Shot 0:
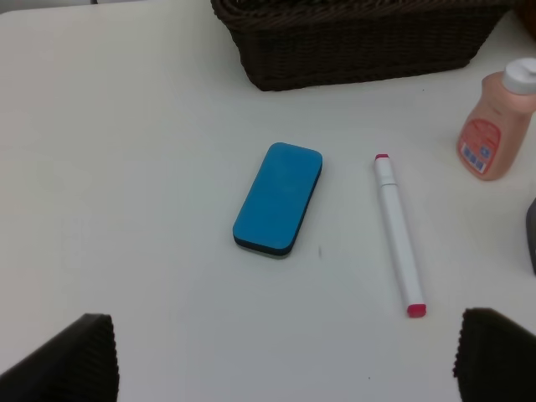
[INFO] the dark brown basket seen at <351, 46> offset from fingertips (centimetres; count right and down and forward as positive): [+7.2, -2.5, +38.4]
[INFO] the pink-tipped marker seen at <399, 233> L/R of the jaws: right
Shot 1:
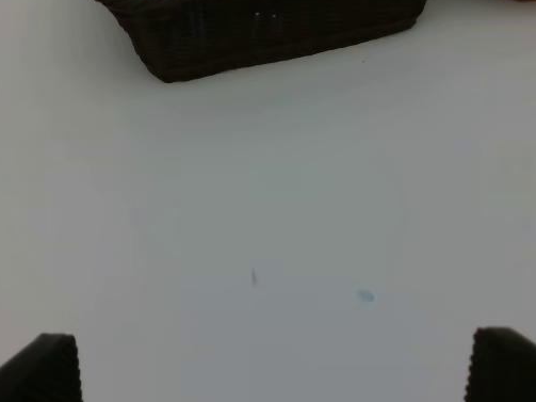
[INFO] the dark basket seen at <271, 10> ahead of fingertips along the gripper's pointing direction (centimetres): 38.4
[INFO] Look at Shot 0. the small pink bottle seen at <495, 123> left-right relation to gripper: right
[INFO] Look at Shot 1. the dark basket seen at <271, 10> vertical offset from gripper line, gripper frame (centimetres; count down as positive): -1.4
